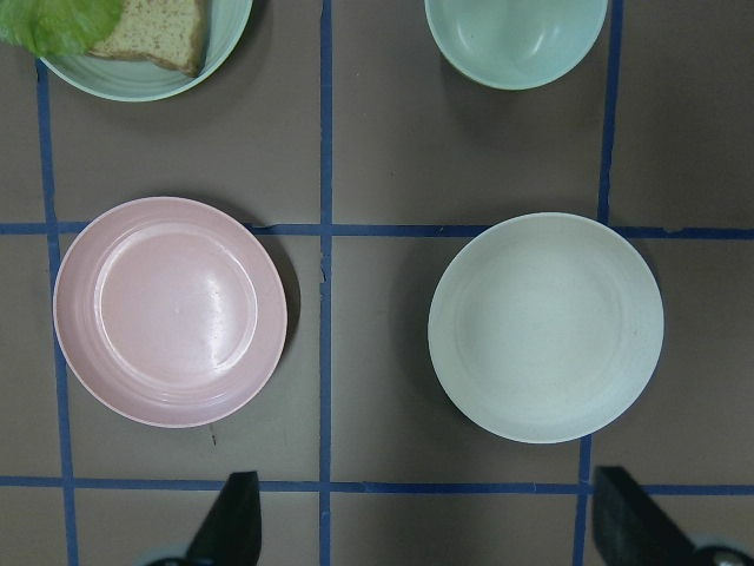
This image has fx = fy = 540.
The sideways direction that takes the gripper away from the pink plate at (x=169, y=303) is right.
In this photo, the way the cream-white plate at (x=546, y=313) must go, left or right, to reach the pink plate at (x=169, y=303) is left.
